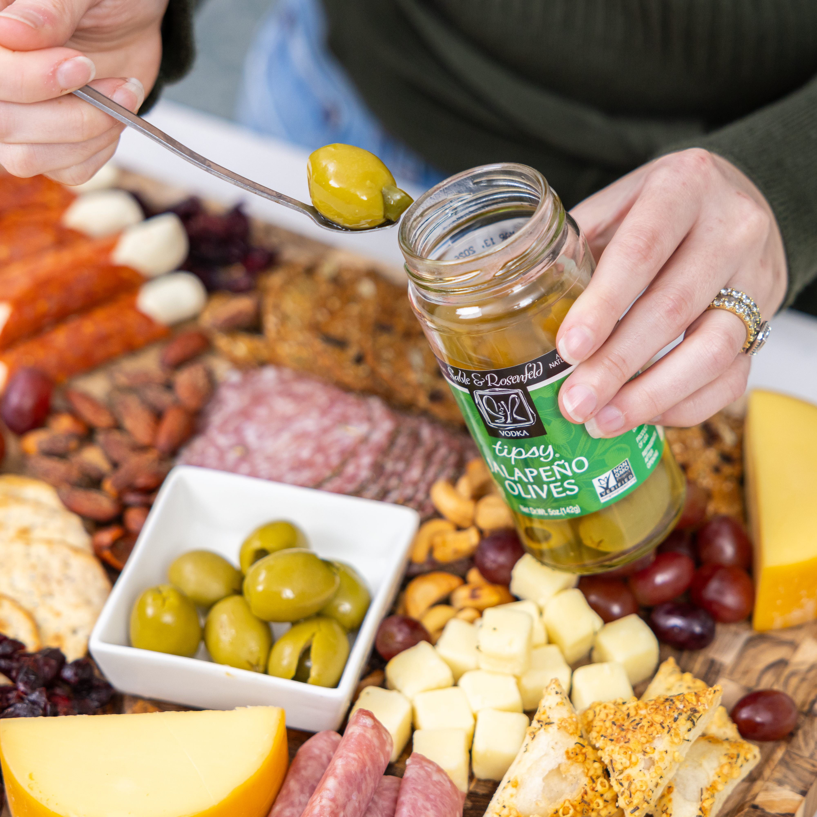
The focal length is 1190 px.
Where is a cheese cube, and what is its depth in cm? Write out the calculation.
Position in the image: (497, 742)
Opposite edges: (483, 779), (508, 712)
Size in pixels = sqrt((508 - 483)**2 + (779 - 712)**2) = 72 px
Actual size ~ 2.4 cm
Distance = focal length * actual size / size in pixels = 1190 * 2.4 / 72 = 39.7 cm
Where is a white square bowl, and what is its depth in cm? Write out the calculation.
Position in the image: (224, 534)
Opposite edges: (92, 652), (417, 517)
Size in pixels = sqrt((417 - 92)**2 + (652 - 517)**2) = 352 px
Actual size ~ 13.4 cm
Distance = focal length * actual size / size in pixels = 1190 * 13.4 / 352 = 45.3 cm
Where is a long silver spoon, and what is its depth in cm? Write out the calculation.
Position in the image: (206, 163)
Opposite edges: (74, 92), (387, 227)
Size in pixels = sqrt((387 - 74)**2 + (227 - 92)**2) = 341 px
Actual size ~ 10.4 cm
Distance = focal length * actual size / size in pixels = 1190 * 10.4 / 341 = 36.3 cm
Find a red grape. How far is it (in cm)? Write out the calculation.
Position in the image: (765, 715)
Opposite edges: (732, 717), (797, 713)
Size in pixels = sqrt((797 - 732)**2 + (717 - 713)**2) = 65 px
Actual size ~ 2.2 cm
Distance = focal length * actual size / size in pixels = 1190 * 2.2 / 65 = 40.3 cm
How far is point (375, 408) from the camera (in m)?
0.521
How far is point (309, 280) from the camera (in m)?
0.569
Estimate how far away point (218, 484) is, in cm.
46.5
